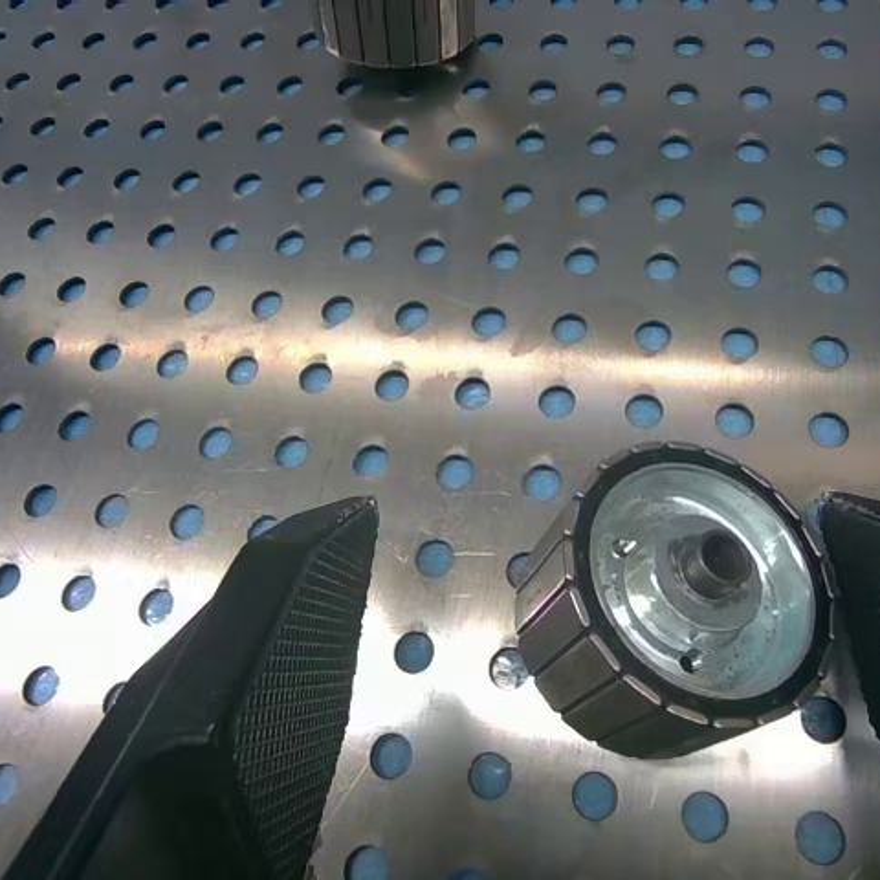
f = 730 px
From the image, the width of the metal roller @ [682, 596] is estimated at 4.2 centimeters.
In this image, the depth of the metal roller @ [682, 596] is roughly 9.2 centimeters.
